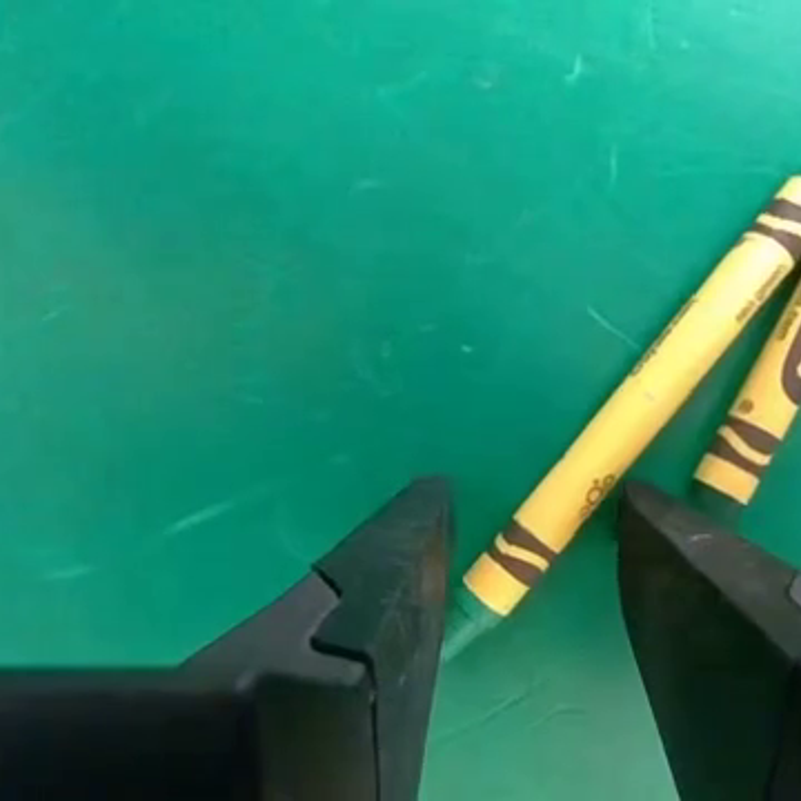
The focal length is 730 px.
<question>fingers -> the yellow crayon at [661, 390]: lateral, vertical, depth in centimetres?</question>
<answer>right: 1.6 centimeters, then up: 1.9 centimeters, then forward: 0.3 centimeters</answer>
